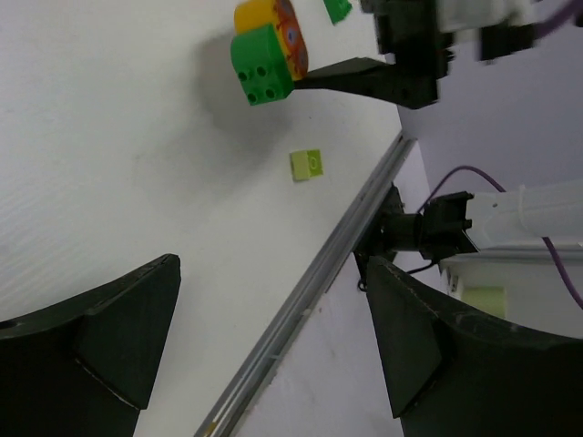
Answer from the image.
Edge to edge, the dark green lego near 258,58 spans 35 mm.
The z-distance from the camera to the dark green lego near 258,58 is 241 mm.
